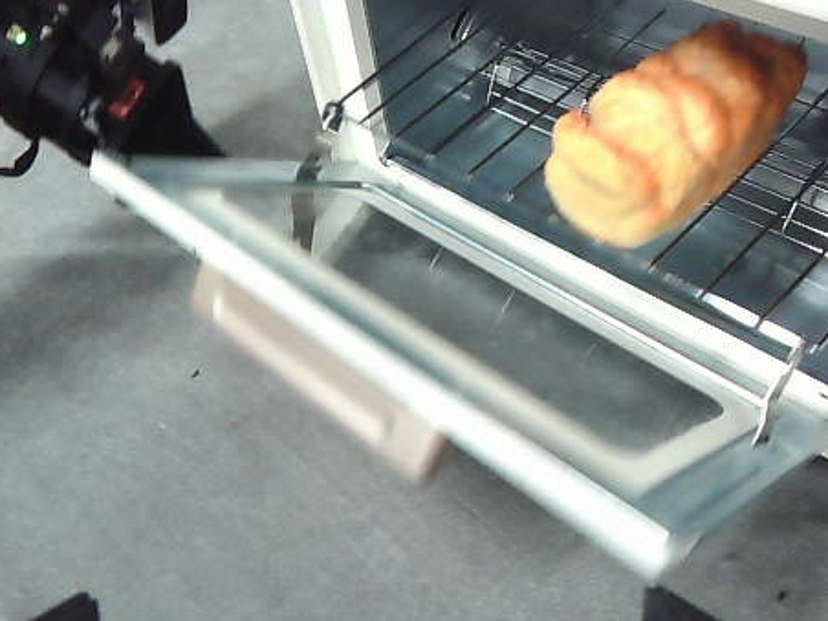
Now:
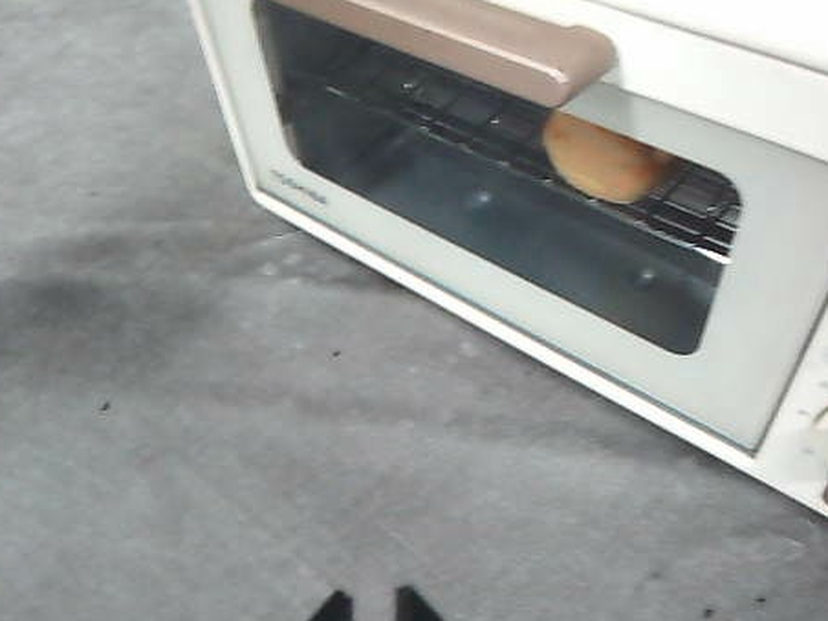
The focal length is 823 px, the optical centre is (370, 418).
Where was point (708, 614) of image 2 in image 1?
[781, 596]
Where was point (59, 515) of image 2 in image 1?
[151, 472]
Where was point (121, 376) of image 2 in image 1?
[211, 346]
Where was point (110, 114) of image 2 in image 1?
[206, 98]
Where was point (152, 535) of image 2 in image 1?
[238, 495]
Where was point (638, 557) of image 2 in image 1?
[712, 538]
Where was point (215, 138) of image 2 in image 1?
[305, 122]
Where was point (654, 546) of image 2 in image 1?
[729, 528]
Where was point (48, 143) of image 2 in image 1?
hidden
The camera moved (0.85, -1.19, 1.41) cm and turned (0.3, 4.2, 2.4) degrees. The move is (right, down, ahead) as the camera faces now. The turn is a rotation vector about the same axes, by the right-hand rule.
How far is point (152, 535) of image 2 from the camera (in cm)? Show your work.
Same point in image 1: (238, 495)
Lens distortion: small
Without the rotation = (238, 495) rotated by (-0.3, -4.2, -2.4) degrees = (179, 507)
Disparity in y = 507 - 535 = -28 px
Pixels from centre = 507 - 418 = 89 px
Depth = (focal length * move down - pixels from centre * move ahead) / disparity = (823 * (-1.19) - 89 * 1.41) / (-28) = (-979.37 - 125.49) / (-28) = -1104.86 / (-28) = 39.5 cm
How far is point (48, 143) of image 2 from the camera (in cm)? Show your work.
Same point in image 1: hidden, so can't triangulate
Depth by eye ~ 57.1 cm
